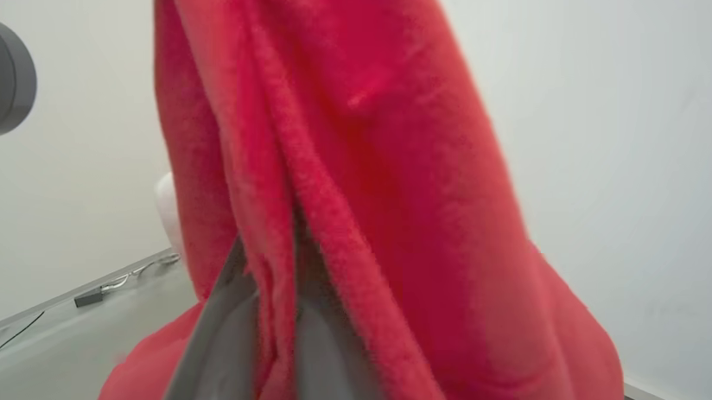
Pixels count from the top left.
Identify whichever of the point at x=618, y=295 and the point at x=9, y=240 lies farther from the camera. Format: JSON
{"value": "point at x=9, y=240"}

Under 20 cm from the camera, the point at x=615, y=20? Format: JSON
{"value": false}

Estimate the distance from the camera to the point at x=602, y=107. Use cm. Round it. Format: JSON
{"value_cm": 59}

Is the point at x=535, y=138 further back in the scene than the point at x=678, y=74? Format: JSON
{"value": true}

